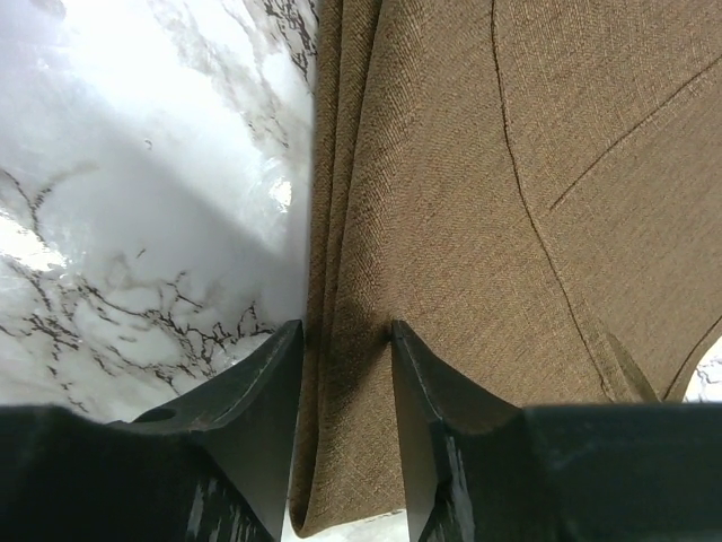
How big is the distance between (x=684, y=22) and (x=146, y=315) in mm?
219

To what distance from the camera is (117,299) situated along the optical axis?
0.13 m

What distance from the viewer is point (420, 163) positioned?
0.14 meters

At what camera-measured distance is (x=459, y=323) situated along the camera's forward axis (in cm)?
17.7

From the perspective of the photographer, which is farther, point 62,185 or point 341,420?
point 341,420

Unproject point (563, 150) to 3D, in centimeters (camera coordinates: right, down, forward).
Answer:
(8.0, -4.9, 17.6)

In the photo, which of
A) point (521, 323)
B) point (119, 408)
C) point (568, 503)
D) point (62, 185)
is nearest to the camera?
point (568, 503)

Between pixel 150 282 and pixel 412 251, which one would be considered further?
pixel 412 251

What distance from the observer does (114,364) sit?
0.14 m

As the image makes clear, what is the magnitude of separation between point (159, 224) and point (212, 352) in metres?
0.05

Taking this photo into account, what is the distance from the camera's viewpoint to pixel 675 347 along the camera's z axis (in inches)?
10.30

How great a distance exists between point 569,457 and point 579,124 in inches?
6.82

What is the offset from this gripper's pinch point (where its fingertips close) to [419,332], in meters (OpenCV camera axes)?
(0.027, 0.003, 0.018)

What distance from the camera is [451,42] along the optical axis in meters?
0.13

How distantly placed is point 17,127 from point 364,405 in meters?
0.13

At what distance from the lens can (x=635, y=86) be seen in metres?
0.17

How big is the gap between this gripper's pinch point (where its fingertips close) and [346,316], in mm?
10

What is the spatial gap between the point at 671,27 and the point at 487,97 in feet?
0.27

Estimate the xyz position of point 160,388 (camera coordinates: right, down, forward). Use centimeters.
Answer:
(-6.6, 3.8, 14.4)

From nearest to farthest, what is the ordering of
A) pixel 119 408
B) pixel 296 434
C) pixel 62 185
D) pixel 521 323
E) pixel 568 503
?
1. pixel 568 503
2. pixel 62 185
3. pixel 119 408
4. pixel 296 434
5. pixel 521 323

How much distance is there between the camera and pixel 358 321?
0.14 m

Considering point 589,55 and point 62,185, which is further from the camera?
point 589,55

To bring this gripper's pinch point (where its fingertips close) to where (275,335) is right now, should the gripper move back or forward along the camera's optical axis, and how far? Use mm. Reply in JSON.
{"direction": "back", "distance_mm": 21}

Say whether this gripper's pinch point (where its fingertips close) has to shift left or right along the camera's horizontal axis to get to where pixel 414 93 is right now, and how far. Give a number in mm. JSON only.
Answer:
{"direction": "right", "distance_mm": 21}

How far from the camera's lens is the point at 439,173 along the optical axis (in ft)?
0.49

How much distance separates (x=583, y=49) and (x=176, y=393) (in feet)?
0.61

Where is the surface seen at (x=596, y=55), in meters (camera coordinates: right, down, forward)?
(0.085, -0.079, 0.160)
